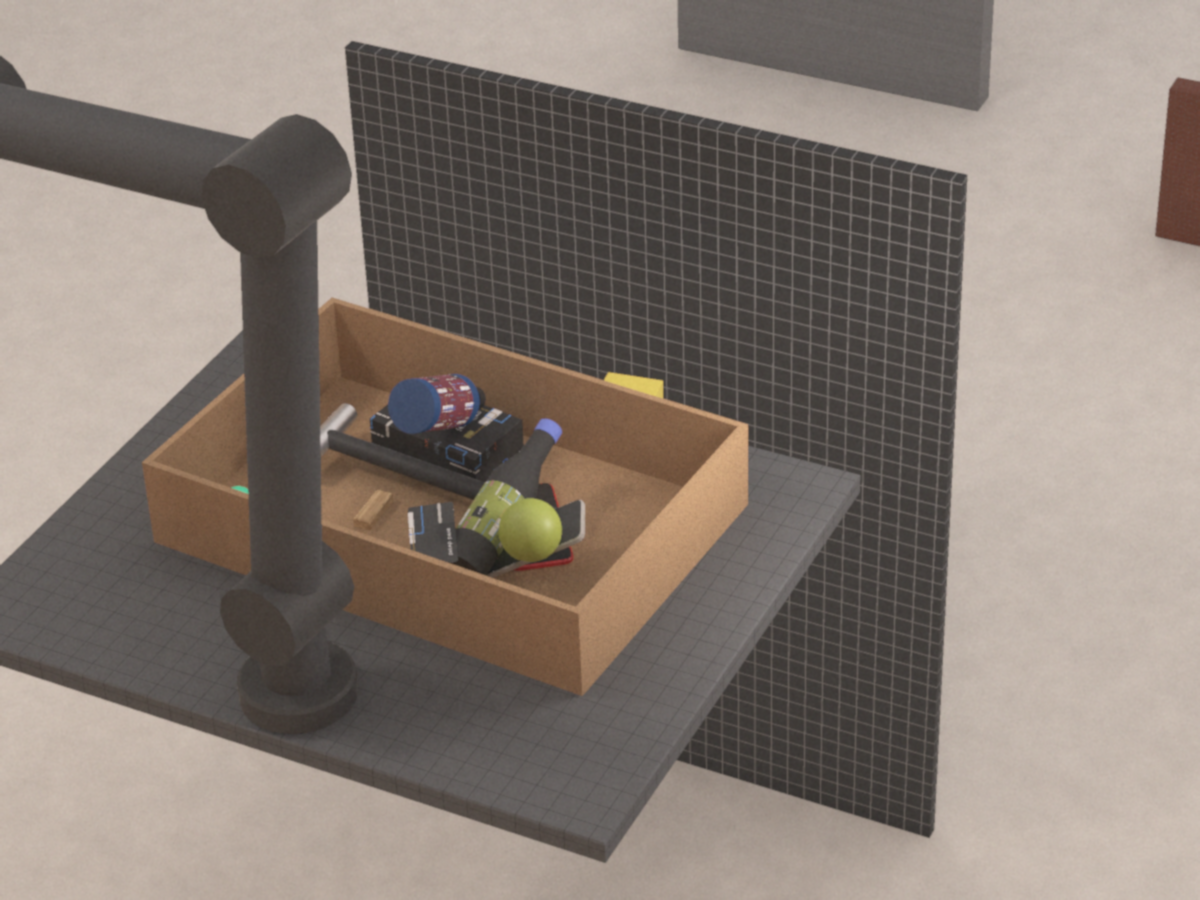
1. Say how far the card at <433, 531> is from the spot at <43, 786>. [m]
1.32
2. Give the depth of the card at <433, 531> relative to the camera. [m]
3.43
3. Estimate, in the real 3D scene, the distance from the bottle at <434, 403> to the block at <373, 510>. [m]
0.16
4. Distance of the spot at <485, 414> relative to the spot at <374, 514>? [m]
0.20
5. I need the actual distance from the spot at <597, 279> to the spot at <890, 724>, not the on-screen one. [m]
0.79
